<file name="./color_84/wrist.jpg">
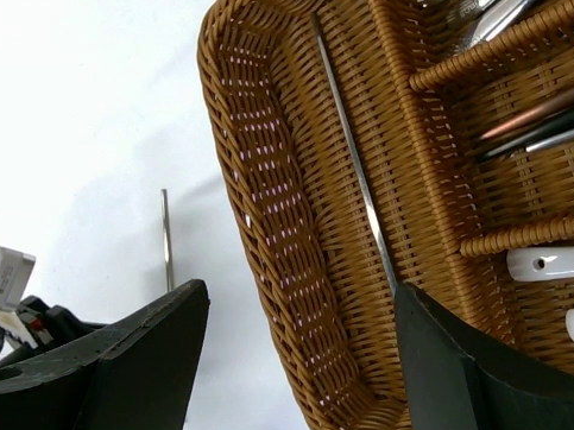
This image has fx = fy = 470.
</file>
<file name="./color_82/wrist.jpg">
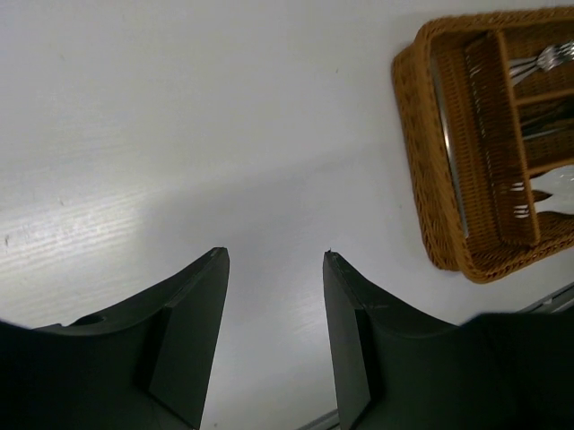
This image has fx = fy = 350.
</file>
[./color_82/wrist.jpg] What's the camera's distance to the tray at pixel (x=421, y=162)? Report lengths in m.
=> 0.400 m
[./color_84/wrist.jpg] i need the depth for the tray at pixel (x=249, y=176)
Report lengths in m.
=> 0.300 m
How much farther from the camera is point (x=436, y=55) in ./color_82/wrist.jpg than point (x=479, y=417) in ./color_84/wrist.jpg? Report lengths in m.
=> 0.362 m
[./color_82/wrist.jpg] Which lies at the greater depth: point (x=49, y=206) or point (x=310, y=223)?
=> point (x=310, y=223)
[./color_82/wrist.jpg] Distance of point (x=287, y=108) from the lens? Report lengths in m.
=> 0.371 m
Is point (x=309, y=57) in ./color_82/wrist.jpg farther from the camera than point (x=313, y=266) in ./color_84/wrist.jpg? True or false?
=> true
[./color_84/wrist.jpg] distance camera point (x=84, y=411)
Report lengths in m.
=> 0.074 m
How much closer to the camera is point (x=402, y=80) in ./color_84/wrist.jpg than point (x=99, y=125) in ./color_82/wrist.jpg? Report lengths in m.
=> 0.086 m
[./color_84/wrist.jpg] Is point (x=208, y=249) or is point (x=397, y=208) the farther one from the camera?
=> point (x=208, y=249)
